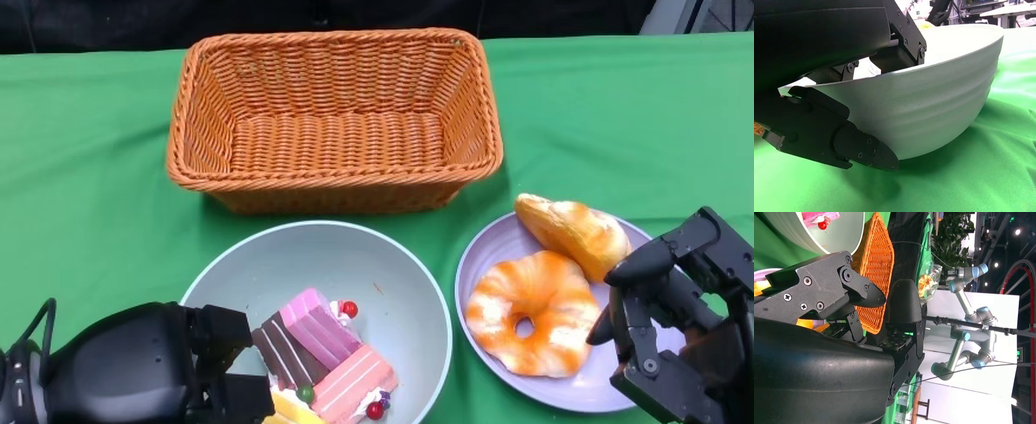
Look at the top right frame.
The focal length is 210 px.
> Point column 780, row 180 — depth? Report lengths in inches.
~7.6 in
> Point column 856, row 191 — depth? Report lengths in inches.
~6.6 in
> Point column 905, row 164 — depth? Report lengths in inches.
~7.3 in
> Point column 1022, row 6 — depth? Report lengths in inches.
~65.7 in
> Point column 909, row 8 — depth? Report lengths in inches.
~105.6 in
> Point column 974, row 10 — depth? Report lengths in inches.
~132.1 in
